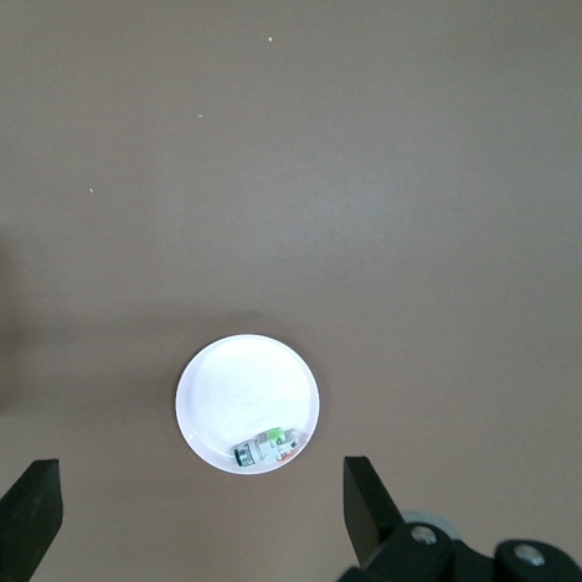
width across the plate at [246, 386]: 18.3 centimeters
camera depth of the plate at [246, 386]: 62.4 centimeters
